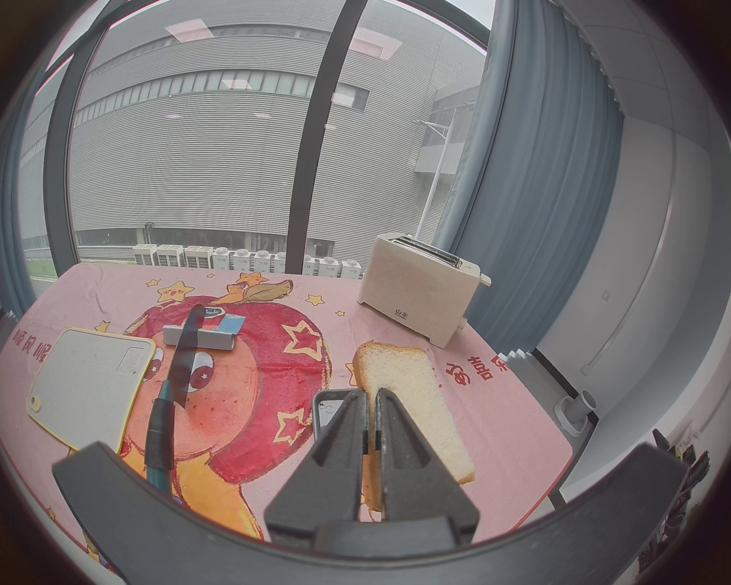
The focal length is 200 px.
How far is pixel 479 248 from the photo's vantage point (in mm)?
729

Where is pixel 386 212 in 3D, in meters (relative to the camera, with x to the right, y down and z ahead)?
(0.090, -0.337, 0.812)

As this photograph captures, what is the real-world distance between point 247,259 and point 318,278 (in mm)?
464

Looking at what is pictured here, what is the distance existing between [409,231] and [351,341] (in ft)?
2.262

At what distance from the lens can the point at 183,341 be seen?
192 mm

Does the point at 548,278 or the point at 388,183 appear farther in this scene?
the point at 548,278

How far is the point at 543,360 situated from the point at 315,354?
244.9cm

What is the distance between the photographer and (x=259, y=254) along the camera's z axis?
78.4 centimetres

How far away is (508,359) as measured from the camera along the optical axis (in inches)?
60.91

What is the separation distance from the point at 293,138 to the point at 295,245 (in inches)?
16.23

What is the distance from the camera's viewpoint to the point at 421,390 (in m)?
0.091

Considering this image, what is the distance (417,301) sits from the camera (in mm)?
383

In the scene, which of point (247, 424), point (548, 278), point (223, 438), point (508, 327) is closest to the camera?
point (223, 438)

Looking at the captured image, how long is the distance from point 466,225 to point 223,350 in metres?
0.852

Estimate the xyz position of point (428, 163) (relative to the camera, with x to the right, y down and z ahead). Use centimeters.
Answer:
(26.8, -53.9, 73.1)

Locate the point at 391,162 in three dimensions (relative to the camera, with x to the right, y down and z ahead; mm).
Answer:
(103, -512, 705)

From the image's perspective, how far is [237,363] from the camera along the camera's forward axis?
0.814ft

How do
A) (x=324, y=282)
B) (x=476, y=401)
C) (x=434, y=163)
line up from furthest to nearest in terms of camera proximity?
(x=434, y=163) > (x=324, y=282) > (x=476, y=401)

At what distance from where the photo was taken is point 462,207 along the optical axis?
0.680m

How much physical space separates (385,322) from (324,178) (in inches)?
23.14

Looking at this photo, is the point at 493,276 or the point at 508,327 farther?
the point at 508,327

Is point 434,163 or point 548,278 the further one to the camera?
point 548,278

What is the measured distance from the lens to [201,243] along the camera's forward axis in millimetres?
693
